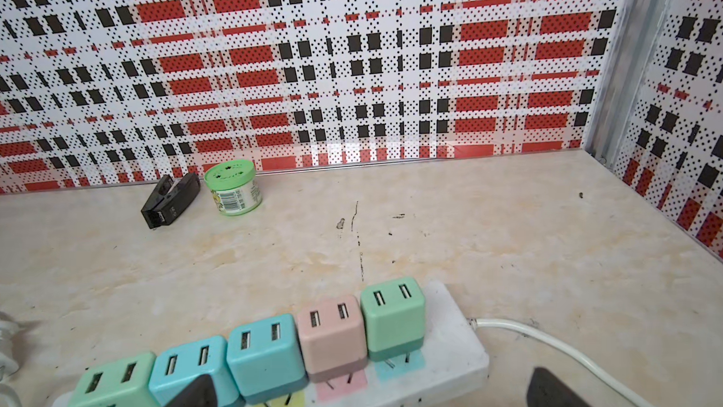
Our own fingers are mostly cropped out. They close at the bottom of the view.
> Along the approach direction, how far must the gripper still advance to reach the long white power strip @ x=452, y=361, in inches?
about 3 in
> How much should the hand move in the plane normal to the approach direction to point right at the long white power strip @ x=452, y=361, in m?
0.06 m right; 0.09 m down
